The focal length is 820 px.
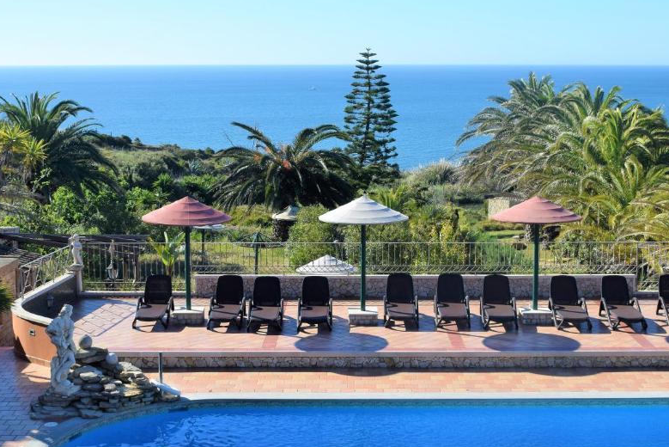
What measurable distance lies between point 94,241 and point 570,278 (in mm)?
12346

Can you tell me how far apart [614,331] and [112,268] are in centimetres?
965

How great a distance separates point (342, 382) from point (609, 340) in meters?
4.60

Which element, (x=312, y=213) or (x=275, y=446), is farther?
(x=312, y=213)

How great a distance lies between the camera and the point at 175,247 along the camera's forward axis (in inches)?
857

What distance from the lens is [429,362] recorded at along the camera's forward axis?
42.9 ft

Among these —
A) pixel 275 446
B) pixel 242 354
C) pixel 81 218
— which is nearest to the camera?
pixel 275 446

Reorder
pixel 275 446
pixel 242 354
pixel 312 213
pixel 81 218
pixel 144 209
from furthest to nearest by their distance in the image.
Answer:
pixel 144 209
pixel 81 218
pixel 312 213
pixel 242 354
pixel 275 446

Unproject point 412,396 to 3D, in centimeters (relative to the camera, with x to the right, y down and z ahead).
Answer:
(112, 248, 1179)

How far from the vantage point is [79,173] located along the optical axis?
31994mm

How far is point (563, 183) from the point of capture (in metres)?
23.4

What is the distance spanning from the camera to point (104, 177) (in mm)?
32873

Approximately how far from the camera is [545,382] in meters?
12.4

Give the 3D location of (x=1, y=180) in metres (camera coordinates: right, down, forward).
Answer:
(-8.14, -1.04, 20.20)

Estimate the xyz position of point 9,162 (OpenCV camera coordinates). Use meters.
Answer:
(-8.06, -1.53, 20.54)

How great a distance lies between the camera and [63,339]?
36.8 ft

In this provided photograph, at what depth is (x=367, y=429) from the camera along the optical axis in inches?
437

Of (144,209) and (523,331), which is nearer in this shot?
(523,331)

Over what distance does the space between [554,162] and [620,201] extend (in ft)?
16.6

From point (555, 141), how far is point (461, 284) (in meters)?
14.9

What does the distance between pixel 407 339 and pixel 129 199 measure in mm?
23687

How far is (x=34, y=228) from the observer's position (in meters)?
24.6

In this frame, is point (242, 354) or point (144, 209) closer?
point (242, 354)
